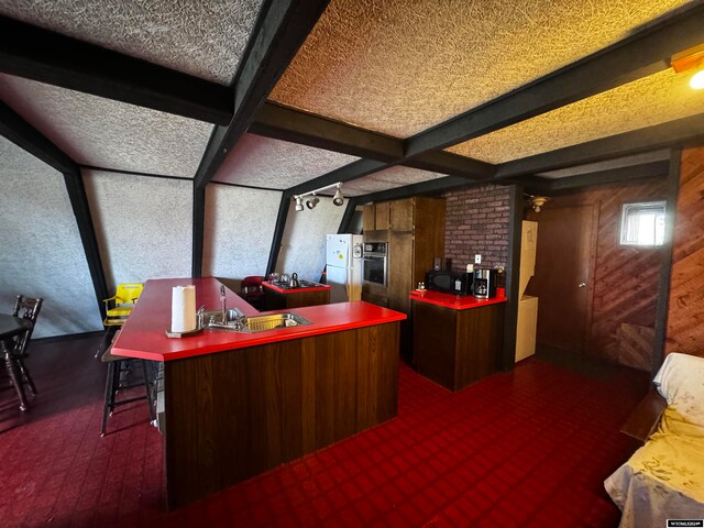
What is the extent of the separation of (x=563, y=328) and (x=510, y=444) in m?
2.73

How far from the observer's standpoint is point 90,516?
157cm

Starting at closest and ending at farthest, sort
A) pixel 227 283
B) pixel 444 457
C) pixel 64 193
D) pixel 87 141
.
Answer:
pixel 444 457 < pixel 87 141 < pixel 64 193 < pixel 227 283

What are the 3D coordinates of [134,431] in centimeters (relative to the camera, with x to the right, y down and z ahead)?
(-179, 138, 227)

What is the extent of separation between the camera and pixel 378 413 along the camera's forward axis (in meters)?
2.44

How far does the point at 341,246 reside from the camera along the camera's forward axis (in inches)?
205

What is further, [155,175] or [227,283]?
[227,283]

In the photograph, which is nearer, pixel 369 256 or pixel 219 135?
pixel 219 135

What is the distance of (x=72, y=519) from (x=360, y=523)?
1.62 metres

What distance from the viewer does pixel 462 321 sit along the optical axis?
9.78ft

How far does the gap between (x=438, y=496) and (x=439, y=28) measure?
2.47m

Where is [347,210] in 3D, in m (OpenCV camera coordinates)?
(-0.10, -1.07, 5.53)

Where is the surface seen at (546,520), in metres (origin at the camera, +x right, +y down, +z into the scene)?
(1.11, 1.47, 1.58)

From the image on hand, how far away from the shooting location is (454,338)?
2949 millimetres

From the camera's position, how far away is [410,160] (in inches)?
93.7

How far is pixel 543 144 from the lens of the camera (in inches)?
94.3

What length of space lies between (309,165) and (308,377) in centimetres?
226

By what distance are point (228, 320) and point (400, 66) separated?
2138 mm

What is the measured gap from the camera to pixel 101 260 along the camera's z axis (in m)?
3.85

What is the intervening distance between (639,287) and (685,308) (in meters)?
1.54

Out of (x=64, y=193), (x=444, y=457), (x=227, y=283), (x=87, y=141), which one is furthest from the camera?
(x=227, y=283)

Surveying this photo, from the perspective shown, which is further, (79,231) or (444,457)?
(79,231)

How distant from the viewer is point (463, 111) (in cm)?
180
